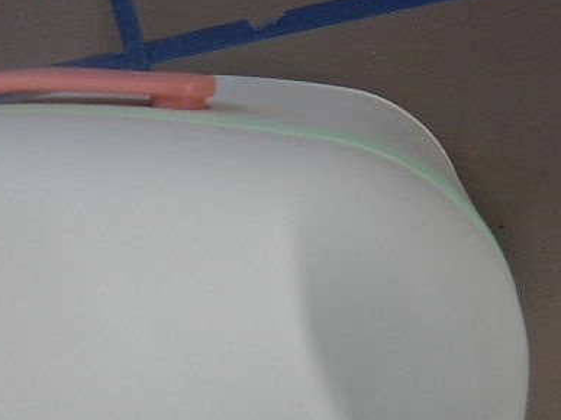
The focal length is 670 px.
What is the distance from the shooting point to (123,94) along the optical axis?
0.175 meters

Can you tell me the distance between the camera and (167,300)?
143mm

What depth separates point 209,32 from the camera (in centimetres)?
30.7

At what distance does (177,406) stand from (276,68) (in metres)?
0.193

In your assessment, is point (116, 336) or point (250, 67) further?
point (250, 67)

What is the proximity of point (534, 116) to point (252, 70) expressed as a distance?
0.127 m

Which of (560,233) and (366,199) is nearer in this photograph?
(366,199)

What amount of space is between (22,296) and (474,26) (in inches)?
8.68

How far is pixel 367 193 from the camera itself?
141 millimetres

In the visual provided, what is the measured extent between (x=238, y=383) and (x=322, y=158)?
0.052m

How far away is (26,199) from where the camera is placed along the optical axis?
145mm

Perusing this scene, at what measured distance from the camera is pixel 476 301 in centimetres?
14.6

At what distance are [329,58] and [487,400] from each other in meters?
0.191

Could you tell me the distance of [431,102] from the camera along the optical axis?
301mm

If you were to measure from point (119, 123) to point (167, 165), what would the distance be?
0.018m

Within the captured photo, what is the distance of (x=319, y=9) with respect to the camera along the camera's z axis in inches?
11.69

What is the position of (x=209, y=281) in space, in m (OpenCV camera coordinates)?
(-0.015, 0.015, 0.141)

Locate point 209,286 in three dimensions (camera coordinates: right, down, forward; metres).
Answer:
(-0.015, 0.016, 0.142)

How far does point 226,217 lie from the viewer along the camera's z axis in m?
0.140

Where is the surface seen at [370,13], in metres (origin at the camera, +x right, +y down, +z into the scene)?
(0.039, -0.085, 0.294)

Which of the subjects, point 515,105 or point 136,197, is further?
point 515,105
